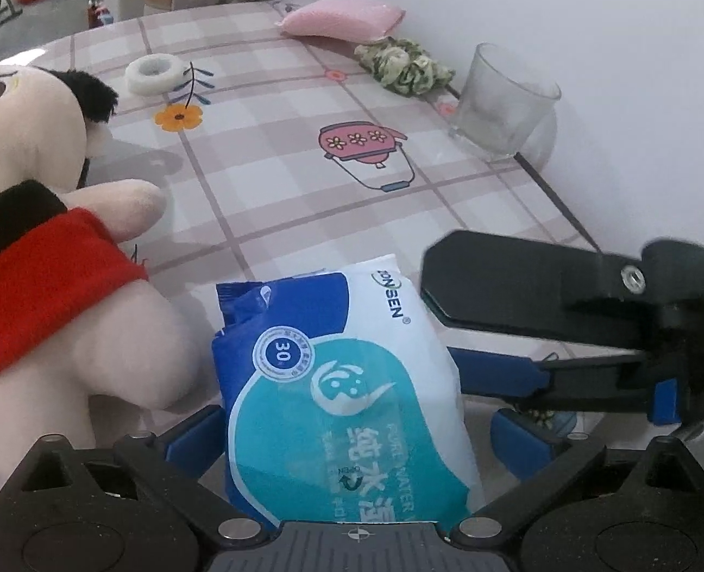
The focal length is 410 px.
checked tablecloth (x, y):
column 277, row 175
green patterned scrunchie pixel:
column 404, row 66
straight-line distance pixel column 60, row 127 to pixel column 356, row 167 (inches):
7.1
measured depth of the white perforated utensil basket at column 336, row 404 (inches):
not in frame
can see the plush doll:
yes
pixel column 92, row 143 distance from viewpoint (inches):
6.5
